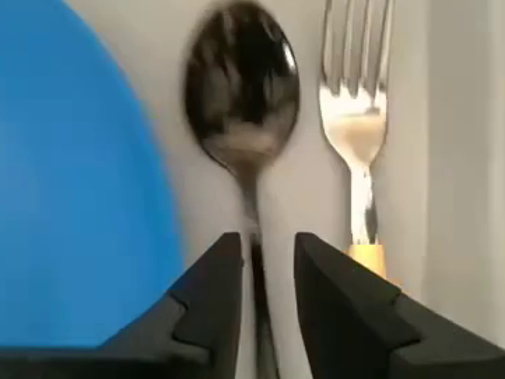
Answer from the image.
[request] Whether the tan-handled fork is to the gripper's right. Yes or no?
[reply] yes
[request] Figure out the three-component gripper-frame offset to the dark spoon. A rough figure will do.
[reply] That's 6 millimetres to the left, 28 millimetres up and 59 millimetres forward.
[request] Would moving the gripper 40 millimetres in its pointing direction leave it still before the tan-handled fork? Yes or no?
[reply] yes
